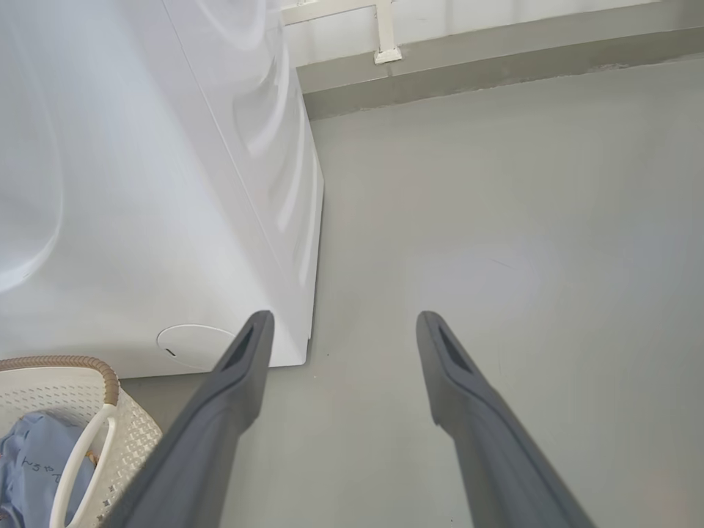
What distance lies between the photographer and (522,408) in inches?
14.25

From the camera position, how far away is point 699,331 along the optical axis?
381 millimetres

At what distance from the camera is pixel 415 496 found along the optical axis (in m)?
0.326

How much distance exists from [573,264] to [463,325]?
171 mm

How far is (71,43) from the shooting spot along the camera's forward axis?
16.8 cm

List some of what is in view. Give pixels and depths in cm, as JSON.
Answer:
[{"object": "washing machine", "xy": [158, 182], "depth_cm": 22.9}]

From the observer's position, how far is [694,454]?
0.308 m

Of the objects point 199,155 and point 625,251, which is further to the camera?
point 625,251

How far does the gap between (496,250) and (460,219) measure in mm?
79

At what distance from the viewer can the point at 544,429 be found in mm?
345

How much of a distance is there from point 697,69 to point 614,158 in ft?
1.260

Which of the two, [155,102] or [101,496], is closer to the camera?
[155,102]

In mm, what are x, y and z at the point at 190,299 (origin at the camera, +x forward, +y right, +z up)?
(320, -147, -33)

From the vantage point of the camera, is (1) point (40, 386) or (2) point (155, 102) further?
(1) point (40, 386)

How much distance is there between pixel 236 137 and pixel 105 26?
0.383ft

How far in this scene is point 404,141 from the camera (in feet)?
2.377

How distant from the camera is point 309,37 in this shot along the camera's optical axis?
2.828ft

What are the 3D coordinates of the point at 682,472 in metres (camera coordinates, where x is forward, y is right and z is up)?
(0.300, 0.277, -0.175)
